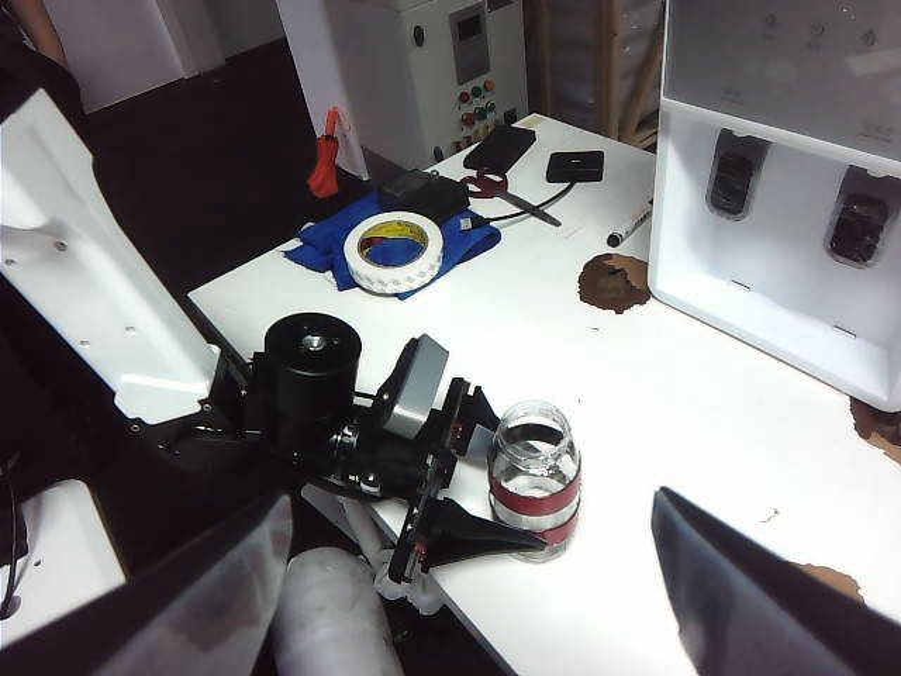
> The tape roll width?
Around 0.112 m
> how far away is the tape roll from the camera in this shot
Around 0.708 m
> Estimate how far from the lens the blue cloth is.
Around 0.802 m
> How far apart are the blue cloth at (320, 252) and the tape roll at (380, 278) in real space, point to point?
Around 0.134 m
